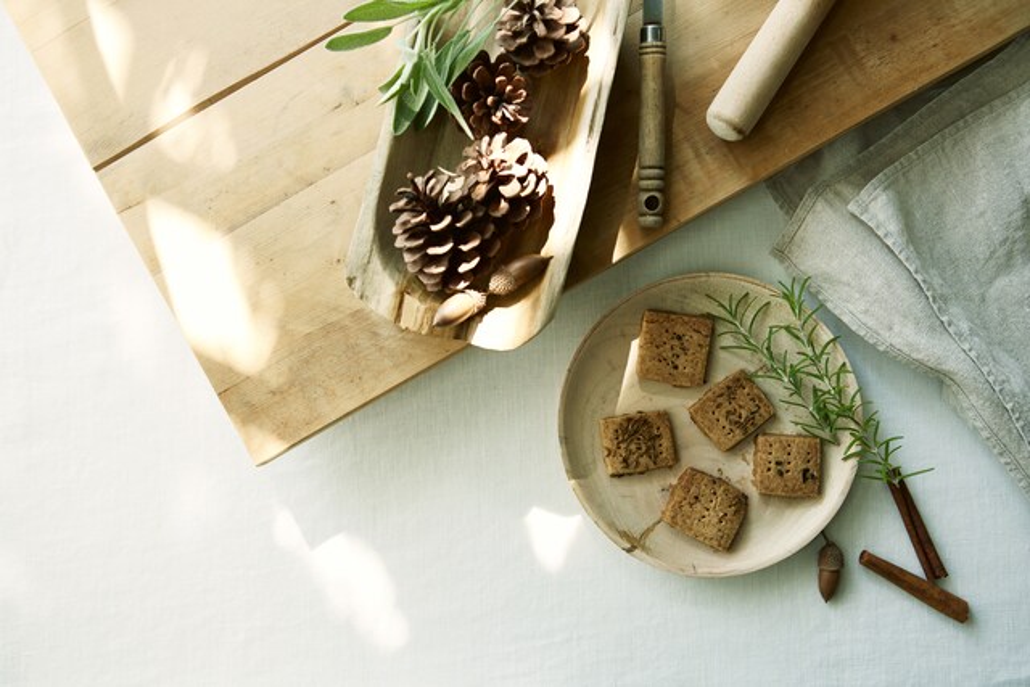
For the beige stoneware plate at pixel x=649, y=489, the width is 20.0 centimetres.
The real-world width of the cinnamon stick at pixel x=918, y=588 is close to 1.3 centimetres.
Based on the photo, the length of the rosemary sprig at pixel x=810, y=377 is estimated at 16.5 centimetres.
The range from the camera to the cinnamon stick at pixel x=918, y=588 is 99.7 centimetres.
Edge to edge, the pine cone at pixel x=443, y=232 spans 5.6 centimetres.
